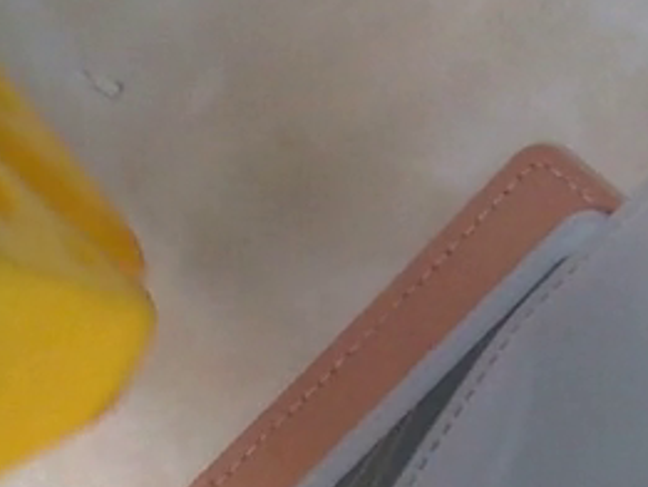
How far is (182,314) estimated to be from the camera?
152 mm

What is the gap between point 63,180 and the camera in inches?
4.44

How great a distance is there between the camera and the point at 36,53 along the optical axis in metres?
0.170

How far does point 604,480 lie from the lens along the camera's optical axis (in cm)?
12.1

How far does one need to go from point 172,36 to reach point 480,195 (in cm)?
5.8

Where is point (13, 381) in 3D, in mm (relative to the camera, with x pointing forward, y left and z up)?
(86, 27, -12)

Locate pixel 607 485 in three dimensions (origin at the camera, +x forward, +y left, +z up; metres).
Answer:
(0.121, -0.036, -0.031)

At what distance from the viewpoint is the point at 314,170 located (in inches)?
6.00

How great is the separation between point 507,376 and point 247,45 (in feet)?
0.227

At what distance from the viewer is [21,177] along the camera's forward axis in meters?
0.106

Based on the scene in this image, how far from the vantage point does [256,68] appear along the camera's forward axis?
0.159m

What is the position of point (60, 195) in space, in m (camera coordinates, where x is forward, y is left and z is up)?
(0.110, 0.029, 0.005)

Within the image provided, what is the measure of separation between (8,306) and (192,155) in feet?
0.269

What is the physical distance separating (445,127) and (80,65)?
6.3cm

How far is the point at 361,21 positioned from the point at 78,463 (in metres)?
0.081

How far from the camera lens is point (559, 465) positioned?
0.123m

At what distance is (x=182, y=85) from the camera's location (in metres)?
0.162

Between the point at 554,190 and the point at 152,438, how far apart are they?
7.0 cm
